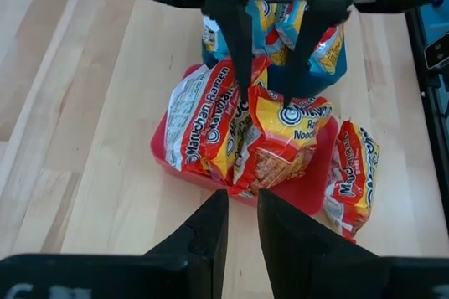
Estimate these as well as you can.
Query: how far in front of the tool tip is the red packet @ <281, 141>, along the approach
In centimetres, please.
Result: 13.4 cm
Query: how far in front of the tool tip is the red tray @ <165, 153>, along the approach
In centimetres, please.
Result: 15.0 cm
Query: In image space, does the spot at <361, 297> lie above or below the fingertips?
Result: below
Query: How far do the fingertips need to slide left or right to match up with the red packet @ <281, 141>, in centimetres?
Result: right by 4.8 cm
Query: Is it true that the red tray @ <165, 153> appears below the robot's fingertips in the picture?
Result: no
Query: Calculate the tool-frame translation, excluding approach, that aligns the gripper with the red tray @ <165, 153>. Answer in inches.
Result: left by 2.4 in / down by 1.4 in
